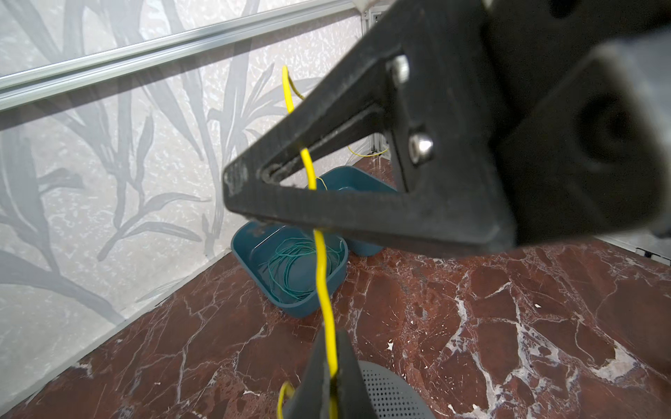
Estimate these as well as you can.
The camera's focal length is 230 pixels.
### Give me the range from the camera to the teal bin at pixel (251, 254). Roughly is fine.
21 in

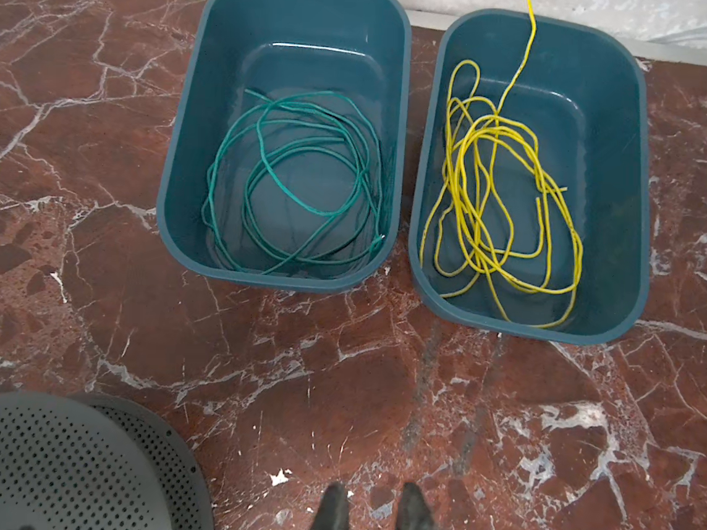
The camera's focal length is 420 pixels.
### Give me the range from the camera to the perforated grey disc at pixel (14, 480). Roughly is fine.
9 in

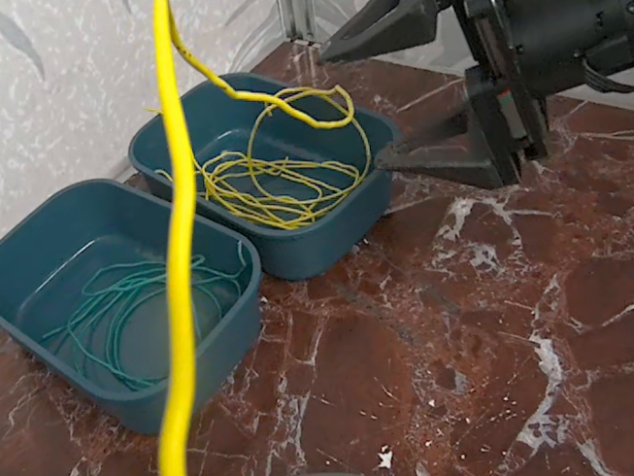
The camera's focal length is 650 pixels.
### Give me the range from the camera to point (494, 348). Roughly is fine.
20 in

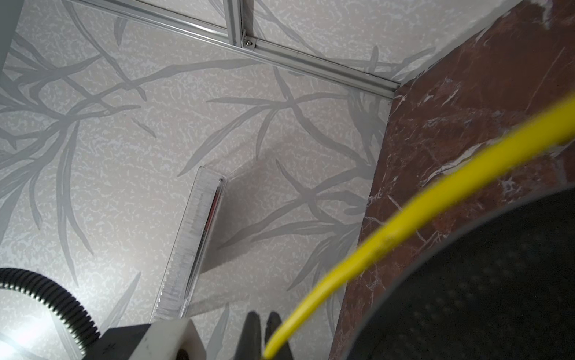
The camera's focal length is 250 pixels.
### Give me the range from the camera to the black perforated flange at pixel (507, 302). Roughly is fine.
5 in

